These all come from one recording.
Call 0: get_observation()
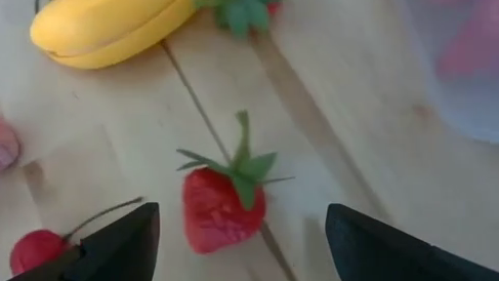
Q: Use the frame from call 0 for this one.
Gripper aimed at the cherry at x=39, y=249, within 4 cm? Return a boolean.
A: false
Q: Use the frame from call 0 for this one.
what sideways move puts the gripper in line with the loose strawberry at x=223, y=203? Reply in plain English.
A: It's 0.7 cm to the left.
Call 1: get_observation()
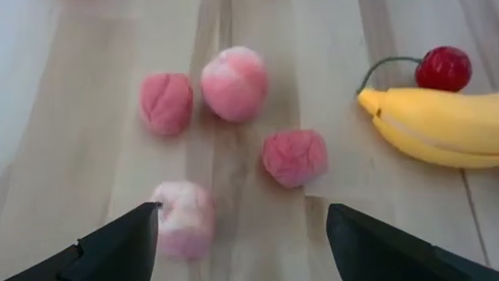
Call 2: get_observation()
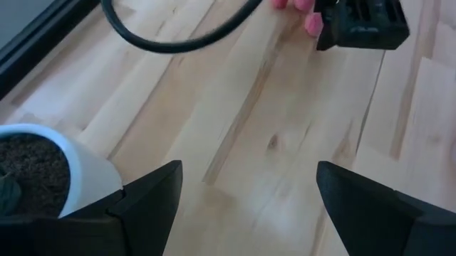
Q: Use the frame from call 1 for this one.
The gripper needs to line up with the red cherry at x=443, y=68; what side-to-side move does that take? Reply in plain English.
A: That's 10.9 cm to the right.
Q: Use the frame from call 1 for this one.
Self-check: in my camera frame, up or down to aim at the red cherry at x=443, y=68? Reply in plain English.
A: Up, in the camera frame.
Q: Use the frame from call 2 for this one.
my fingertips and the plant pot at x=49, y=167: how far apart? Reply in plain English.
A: Something like 15.2 cm.
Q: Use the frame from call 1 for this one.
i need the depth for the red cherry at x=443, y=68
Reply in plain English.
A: Depth: 17.1 cm.
